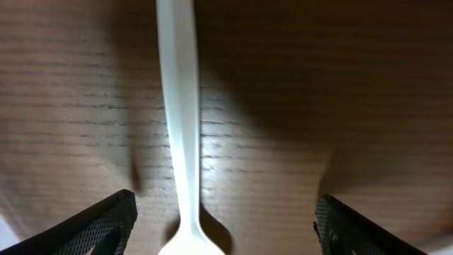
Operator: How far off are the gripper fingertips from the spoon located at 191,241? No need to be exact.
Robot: Around 0.03 meters to the spoon located at 191,241.
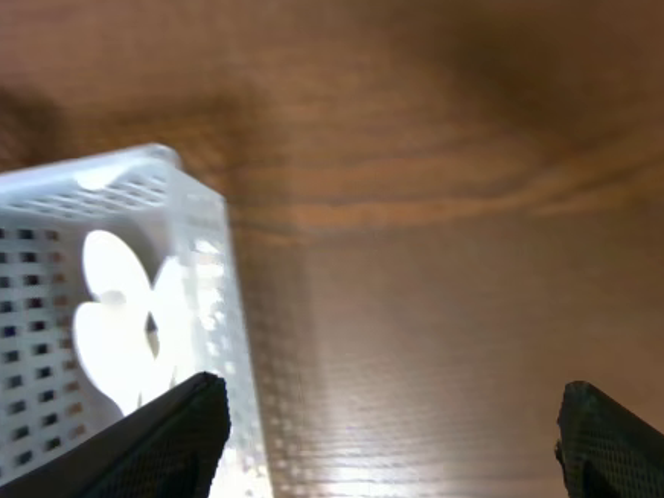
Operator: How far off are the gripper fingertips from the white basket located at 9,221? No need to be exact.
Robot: Around 0.29 meters to the white basket located at 9,221.
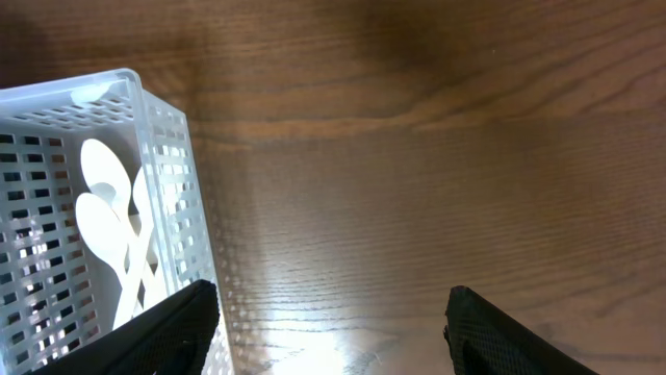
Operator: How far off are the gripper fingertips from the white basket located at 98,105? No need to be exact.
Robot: Around 0.23 meters to the white basket located at 98,105.
